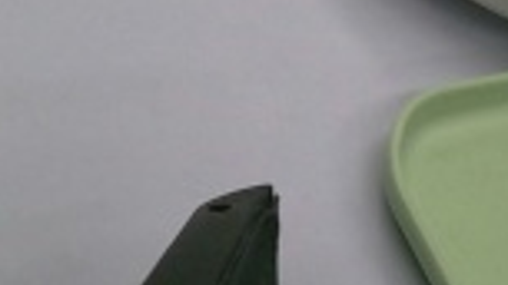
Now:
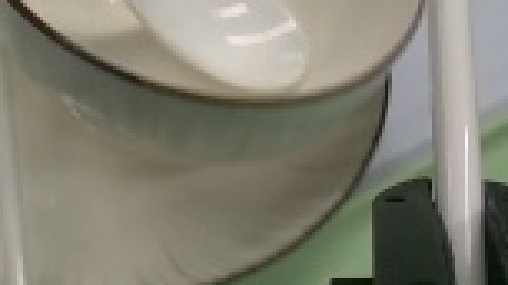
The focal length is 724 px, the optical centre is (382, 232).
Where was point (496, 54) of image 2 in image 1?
out of view
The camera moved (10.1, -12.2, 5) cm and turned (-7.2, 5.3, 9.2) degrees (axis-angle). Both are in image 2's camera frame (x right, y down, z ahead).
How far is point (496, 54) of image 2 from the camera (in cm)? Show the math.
In image 1: out of view, so can't triangulate
Depth ≈ 30.2 cm
